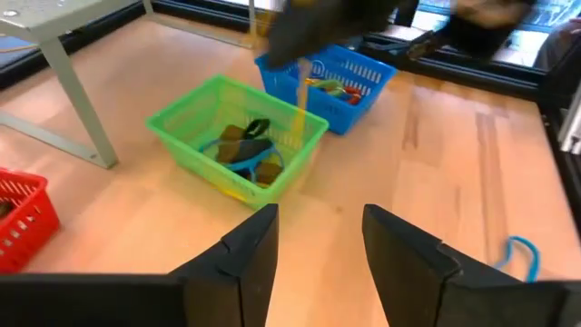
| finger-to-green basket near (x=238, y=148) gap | 22.0 centimetres |
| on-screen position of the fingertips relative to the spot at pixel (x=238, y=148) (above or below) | below |
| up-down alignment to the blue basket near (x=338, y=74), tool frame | 3.6 centimetres up |
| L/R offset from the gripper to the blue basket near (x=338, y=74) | 5.4 centimetres to the right |
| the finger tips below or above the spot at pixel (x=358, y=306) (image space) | above |
